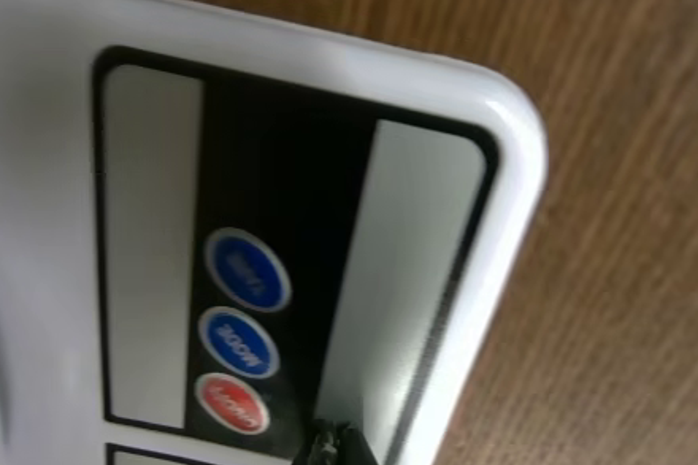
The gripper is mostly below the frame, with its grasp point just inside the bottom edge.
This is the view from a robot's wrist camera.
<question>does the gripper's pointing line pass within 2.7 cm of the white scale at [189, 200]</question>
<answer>no</answer>
